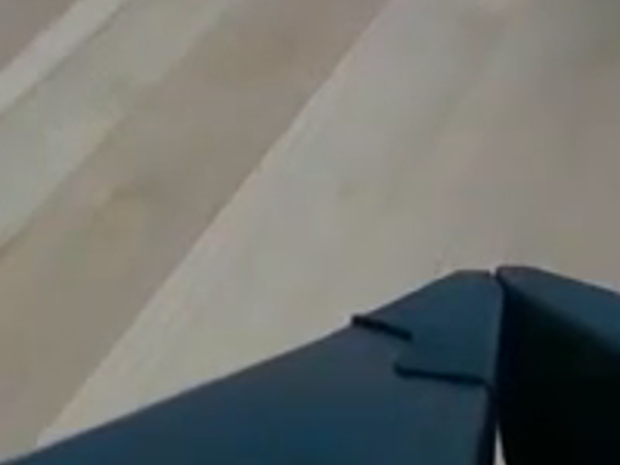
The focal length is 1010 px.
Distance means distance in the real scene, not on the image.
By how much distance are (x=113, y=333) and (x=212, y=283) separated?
3.6cm

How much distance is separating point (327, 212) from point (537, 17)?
0.466ft

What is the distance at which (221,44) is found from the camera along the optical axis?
15.37 inches

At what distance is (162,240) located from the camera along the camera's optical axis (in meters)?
0.347

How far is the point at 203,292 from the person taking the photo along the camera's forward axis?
341 mm

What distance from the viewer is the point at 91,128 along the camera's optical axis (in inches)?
14.31

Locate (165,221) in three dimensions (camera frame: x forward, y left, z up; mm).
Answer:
(351, 49, 4)

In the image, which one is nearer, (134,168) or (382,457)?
(382,457)

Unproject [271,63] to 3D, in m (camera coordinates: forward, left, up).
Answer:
(0.390, 0.015, 0.066)

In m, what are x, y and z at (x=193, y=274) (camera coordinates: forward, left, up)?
(0.344, 0.038, -0.013)

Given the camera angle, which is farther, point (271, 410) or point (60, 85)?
point (60, 85)

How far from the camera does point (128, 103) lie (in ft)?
1.217

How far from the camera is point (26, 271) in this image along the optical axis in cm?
33.4

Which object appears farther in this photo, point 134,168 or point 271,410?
point 134,168

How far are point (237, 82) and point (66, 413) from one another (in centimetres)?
13.9

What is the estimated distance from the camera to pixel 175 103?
37.4cm

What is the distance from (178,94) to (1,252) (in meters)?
0.087

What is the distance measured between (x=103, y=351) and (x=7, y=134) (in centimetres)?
8.7

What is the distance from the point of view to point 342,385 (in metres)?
0.065

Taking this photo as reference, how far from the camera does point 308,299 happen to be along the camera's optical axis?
346 mm

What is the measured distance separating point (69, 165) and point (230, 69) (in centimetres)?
7.2
